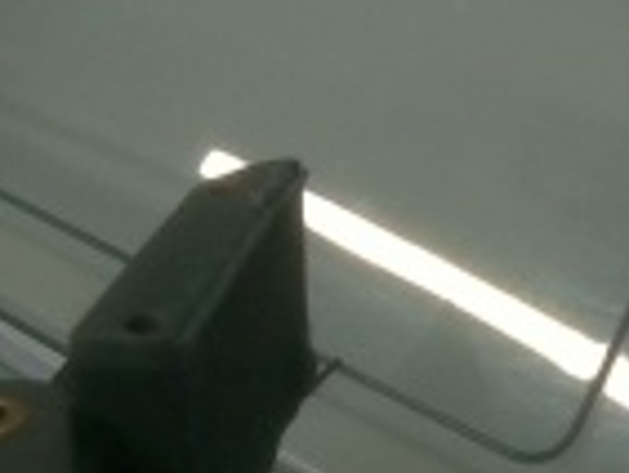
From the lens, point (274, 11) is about 172 mm away.
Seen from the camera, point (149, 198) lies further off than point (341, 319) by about 23 mm.
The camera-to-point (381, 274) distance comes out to 145 mm.
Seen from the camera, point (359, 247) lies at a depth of 148 mm.
